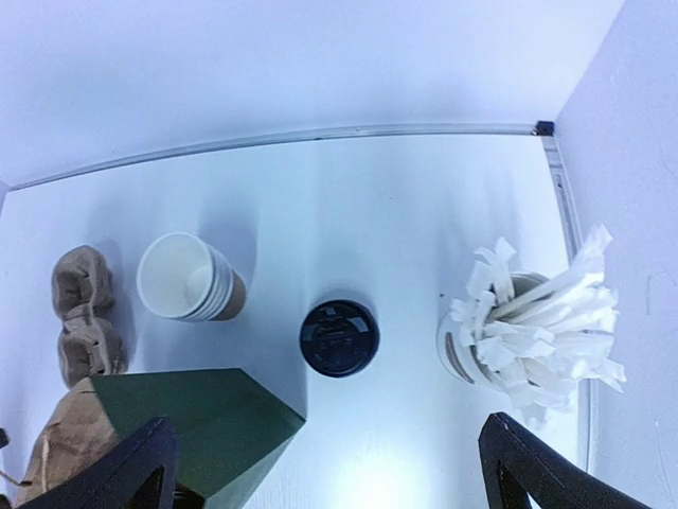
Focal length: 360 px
From the lens, point (13,261) is about 0.557 m away.
The camera is separated from point (389,186) by 0.487 m.
Seen from the camera, of point (614,55) and point (182,127) the further one is point (182,127).
The camera is separated from point (219,132) by 0.543 m.
Point (408,451) appears at a camera distance of 0.390 m.
The distance from point (13,261) to point (182,127) is 0.477 m.
Point (389,186) and point (291,79) sit about 0.196 m from each other.
Taking depth into account, point (614,55) and point (408,451) are 0.545 m apart.
